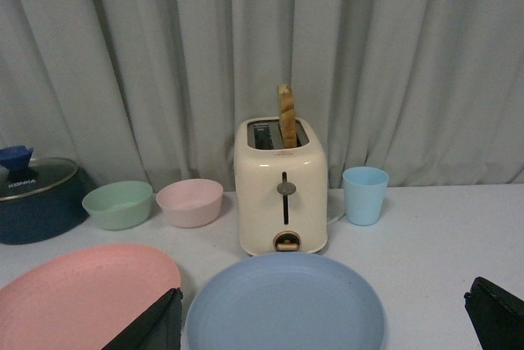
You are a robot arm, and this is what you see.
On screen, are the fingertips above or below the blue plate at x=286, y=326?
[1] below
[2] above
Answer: [2]
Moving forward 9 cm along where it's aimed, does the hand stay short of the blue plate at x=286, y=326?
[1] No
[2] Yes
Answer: [2]
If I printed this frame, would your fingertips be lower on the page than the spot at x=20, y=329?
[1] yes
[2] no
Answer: [2]
